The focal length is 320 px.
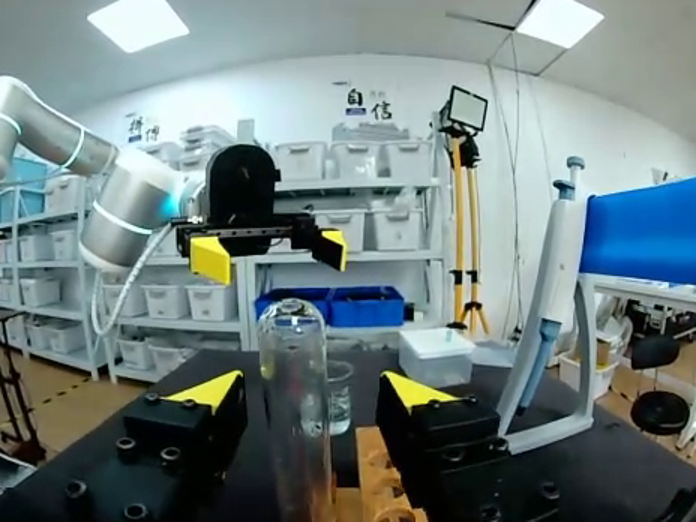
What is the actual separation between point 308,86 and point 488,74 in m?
1.636

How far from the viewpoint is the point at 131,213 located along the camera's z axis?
331 mm

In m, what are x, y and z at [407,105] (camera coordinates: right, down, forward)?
(0.502, -1.243, 2.307)

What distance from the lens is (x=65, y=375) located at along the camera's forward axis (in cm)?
167.2

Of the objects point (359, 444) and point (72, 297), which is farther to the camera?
point (72, 297)

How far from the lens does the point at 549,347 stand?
0.225 metres

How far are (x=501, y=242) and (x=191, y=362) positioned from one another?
2398 millimetres

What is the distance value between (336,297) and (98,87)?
3015mm

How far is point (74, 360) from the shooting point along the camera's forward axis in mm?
1777

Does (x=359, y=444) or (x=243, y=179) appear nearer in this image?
(x=359, y=444)

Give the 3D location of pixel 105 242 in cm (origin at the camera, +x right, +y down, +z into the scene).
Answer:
(-31.0, -2.5, 32.0)

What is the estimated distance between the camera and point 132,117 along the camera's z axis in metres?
2.244

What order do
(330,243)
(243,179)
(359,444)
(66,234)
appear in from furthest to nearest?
1. (66,234)
2. (243,179)
3. (330,243)
4. (359,444)

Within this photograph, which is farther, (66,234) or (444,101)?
(444,101)

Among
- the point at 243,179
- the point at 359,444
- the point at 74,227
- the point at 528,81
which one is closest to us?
the point at 359,444

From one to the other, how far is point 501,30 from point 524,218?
1556 millimetres

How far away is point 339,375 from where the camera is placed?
0.363m

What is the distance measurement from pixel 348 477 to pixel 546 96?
11.102ft

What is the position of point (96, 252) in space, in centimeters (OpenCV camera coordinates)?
(-32.6, -1.1, 31.8)

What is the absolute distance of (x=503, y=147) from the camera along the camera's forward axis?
233.5cm

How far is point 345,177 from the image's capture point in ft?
5.978

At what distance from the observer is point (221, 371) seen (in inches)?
21.48

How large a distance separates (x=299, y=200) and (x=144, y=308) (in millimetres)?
1368
